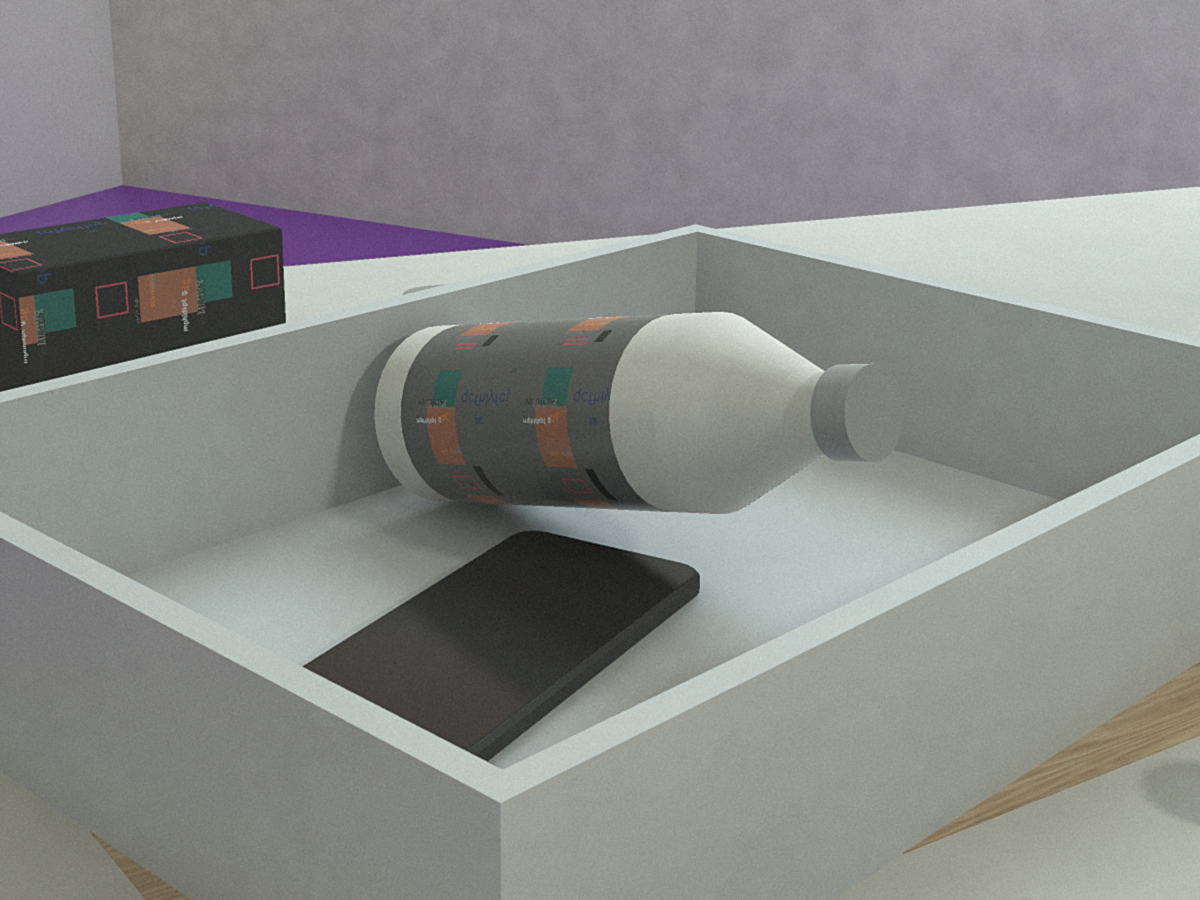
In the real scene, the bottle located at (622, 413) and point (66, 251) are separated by 298 millimetres, point to point.
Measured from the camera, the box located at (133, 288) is 803 millimetres away.
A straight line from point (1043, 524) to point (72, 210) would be 4129 millimetres long.
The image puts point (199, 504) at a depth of 679 millimetres.
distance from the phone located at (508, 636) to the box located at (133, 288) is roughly 288 millimetres
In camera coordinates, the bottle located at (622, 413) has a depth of 619 millimetres.
